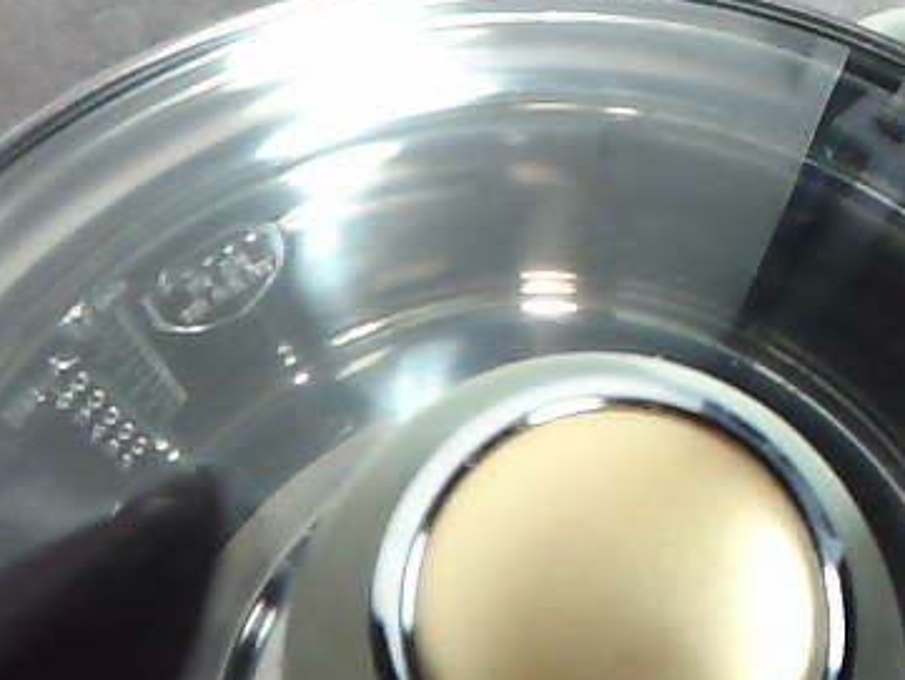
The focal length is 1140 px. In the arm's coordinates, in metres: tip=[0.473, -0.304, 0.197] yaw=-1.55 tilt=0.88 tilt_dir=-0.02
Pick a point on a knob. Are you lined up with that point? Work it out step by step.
Knob: pixel (615, 621)
Where the gripper would land if it went straight down: (594, 497)
Gap right in the image ≈ 0.002 m
Gap up in the image ≈ -0.017 m
Image right, in the arm's axes = (cos(yaw), sin(yaw)) = (cos(-1.55), sin(-1.55)) = (0.021, -1.000)
Image up, in the arm's axes = (-sin(yaw), cos(yaw)) = (1.000, 0.021)
Move = gap right × image right + gap up × image up = 0.002 × (0.021, -1.000) + (-0.017) × (1.000, 0.021) = (-0.017, -0.002) m
New position = tip + move = (0.473, -0.304) + (-0.017, -0.002) = (0.456, -0.306) m
Length of the move = √((-0.017)² + (-0.002)²) = 0.017 m
Lined up (within 0.02 m)? 0.017 < 0.02, so yes
